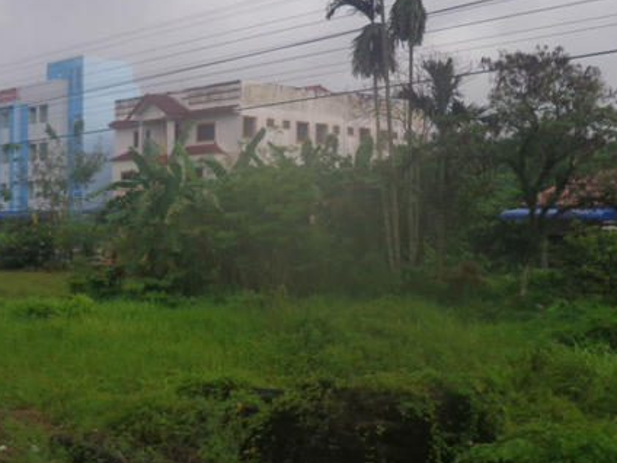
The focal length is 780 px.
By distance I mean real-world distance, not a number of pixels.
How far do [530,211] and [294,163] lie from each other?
602 centimetres

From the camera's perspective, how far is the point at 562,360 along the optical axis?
9.60 metres

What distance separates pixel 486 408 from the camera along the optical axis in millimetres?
7587

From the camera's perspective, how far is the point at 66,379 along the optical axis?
10.8m

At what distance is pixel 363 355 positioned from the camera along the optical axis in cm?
1124

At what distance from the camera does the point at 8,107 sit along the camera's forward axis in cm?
4678

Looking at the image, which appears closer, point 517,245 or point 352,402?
point 352,402

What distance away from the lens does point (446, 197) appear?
19.1m

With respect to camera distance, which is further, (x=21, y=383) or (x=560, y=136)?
(x=560, y=136)

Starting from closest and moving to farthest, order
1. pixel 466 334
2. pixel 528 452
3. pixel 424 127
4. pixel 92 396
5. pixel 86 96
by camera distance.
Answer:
1. pixel 528 452
2. pixel 92 396
3. pixel 466 334
4. pixel 424 127
5. pixel 86 96

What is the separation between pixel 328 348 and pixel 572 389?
12.5ft

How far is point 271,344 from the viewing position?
1250 centimetres

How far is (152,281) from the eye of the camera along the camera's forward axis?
1939 cm

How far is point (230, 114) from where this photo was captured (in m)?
36.2

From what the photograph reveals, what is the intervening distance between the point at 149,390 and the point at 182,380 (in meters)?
0.48

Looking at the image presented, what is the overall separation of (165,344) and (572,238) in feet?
30.3

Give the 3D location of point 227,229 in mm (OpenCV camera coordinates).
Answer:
(-1997, -69, 19337)

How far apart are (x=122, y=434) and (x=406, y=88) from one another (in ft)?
41.7

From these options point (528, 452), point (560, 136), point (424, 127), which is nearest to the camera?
point (528, 452)

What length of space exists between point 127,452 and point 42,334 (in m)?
6.32

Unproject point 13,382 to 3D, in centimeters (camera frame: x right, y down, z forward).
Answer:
(-405, 206, 1087)

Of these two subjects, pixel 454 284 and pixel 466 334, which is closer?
pixel 466 334

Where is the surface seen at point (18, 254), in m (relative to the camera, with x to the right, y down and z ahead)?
(-12.36, 0.93, 33.36)
